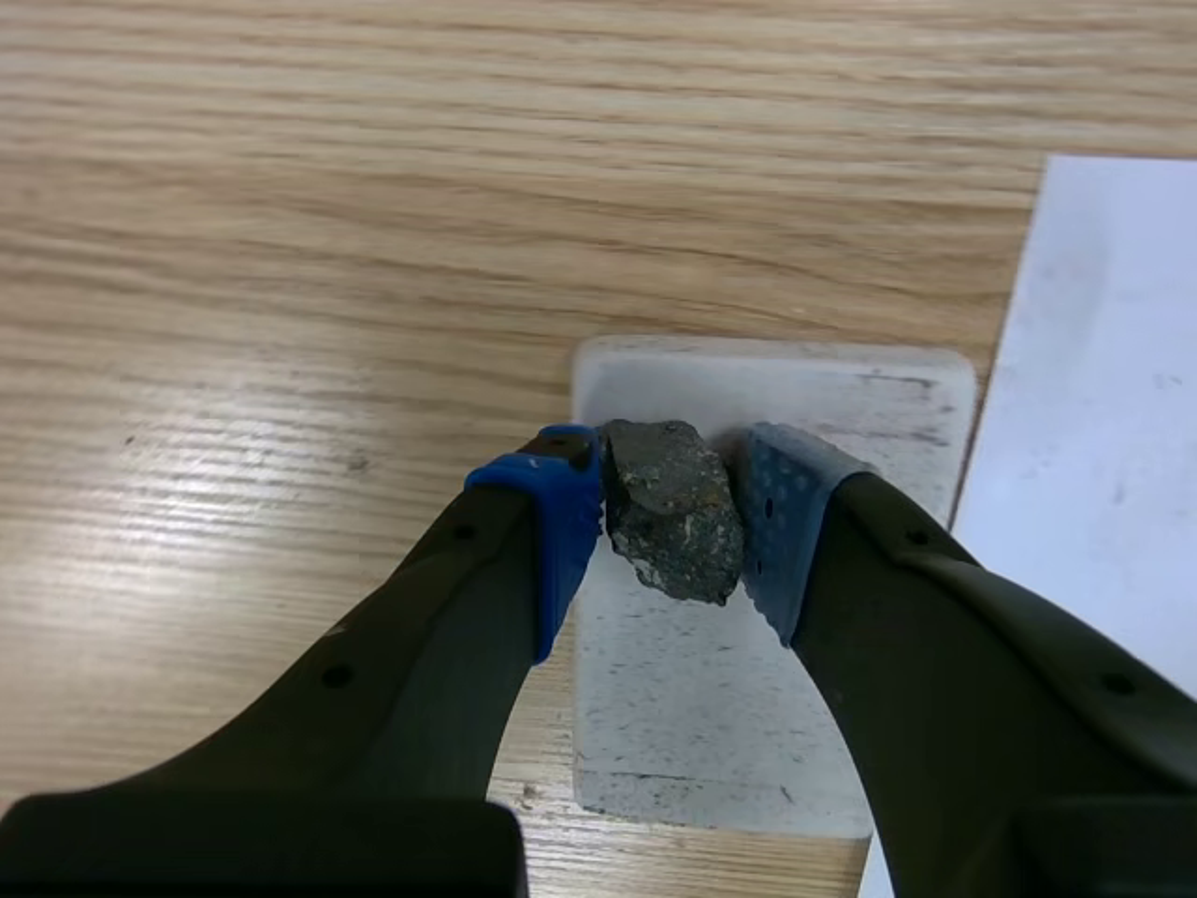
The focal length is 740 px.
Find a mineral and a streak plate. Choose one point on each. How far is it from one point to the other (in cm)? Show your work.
Mineral: at (670, 500), depth ≈ 12.0 cm
Streak plate: at (749, 721), depth ≈ 13.7 cm
Gap in the image plane ≈ 4.5 cm
Depth gap = 13.7 - 12.0 = 1.7 cm
Straight-line distance = √(gap in the image plane² + depth gap²) = √(4.5² + 1.7²) = 4.8 cm
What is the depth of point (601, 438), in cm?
12.2
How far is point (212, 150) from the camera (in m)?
0.118
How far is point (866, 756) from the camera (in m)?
0.106
